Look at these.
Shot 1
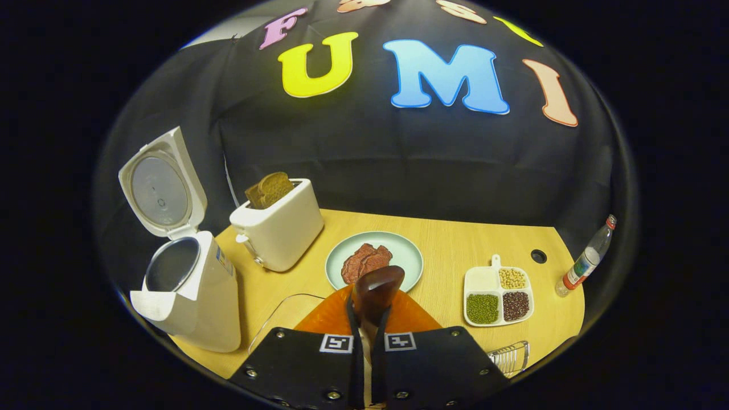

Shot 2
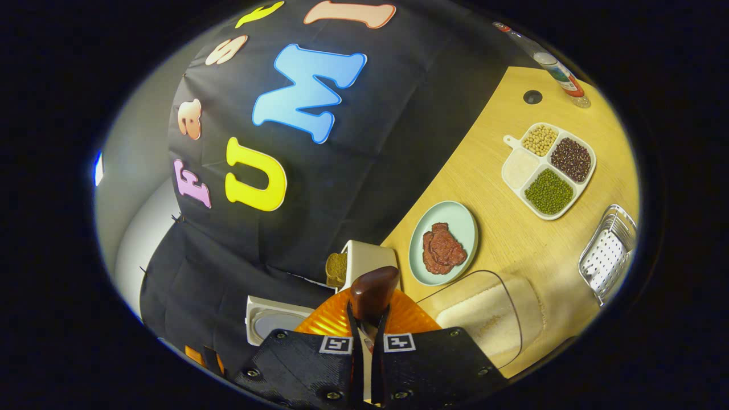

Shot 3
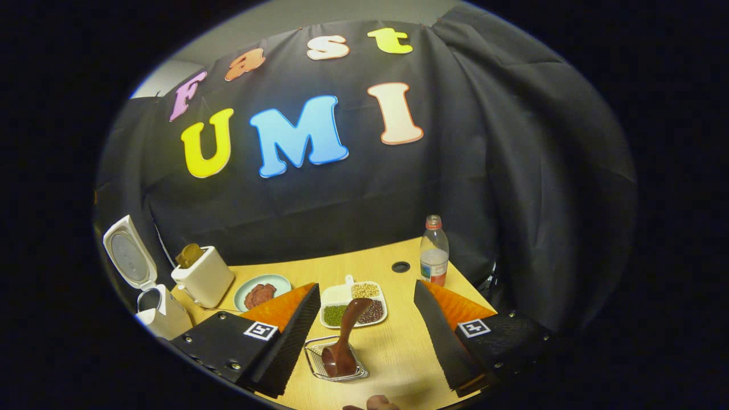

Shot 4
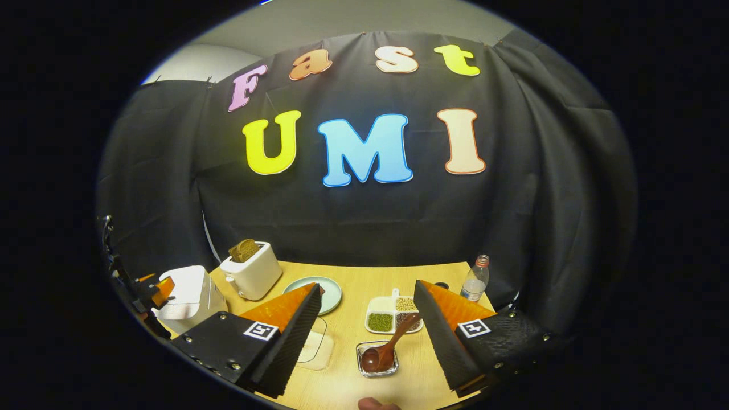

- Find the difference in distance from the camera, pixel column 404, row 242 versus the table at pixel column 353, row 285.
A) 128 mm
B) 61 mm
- A) 128 mm
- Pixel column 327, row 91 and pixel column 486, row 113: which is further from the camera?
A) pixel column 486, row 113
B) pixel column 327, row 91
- B) pixel column 327, row 91
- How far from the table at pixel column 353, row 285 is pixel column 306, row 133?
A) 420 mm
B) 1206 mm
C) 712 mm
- C) 712 mm
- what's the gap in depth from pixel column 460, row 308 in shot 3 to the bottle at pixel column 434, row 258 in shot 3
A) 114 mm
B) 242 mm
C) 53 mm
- B) 242 mm
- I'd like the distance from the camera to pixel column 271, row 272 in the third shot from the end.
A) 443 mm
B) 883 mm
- B) 883 mm
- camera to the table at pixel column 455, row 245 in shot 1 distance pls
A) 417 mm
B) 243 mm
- A) 417 mm
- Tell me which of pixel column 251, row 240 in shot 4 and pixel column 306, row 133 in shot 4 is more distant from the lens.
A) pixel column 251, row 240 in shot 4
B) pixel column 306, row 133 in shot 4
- B) pixel column 306, row 133 in shot 4
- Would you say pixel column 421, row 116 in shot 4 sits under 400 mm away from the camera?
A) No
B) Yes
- A) No
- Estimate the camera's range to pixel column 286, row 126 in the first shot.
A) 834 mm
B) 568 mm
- B) 568 mm
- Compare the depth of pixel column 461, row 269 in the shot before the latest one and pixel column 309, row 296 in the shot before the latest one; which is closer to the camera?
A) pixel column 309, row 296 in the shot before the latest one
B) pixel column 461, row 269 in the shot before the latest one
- A) pixel column 309, row 296 in the shot before the latest one
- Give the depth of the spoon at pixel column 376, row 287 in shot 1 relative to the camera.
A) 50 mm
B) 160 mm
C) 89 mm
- C) 89 mm
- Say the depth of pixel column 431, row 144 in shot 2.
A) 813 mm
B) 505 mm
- B) 505 mm
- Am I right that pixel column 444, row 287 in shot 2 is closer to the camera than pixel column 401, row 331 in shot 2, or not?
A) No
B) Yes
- A) No
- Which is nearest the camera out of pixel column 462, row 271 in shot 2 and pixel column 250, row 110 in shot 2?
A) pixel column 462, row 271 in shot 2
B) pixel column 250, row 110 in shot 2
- A) pixel column 462, row 271 in shot 2
